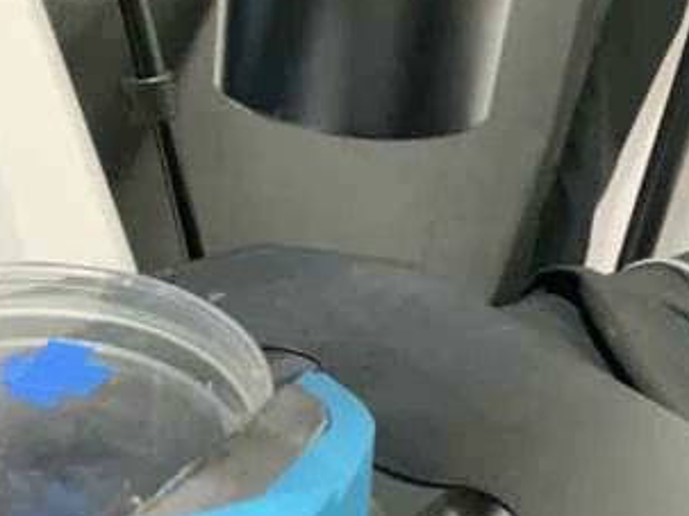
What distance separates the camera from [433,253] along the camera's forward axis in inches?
36.83

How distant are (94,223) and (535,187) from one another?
712 mm

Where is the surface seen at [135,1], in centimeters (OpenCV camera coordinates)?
(-11.8, -14.5, 56.5)

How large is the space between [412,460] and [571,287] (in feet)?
1.65

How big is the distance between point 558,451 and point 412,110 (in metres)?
0.10

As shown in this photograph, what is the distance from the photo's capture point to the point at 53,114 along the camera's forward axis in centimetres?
28.6

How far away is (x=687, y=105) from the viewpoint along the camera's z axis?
883 millimetres

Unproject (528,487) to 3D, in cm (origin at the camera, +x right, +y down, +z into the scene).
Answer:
(3.8, 4.7, 20.2)

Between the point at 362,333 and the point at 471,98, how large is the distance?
10.5 centimetres

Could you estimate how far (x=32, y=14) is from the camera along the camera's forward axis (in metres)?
0.29

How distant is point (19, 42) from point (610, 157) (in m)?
0.72

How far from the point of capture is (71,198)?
11.03 inches

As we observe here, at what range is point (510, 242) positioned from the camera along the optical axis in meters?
0.97

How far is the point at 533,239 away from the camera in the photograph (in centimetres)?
98.0

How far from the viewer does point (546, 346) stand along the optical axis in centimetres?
25.3

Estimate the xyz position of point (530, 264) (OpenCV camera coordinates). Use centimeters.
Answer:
(18.6, 0.7, 99.7)

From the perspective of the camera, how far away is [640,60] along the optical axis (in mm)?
887
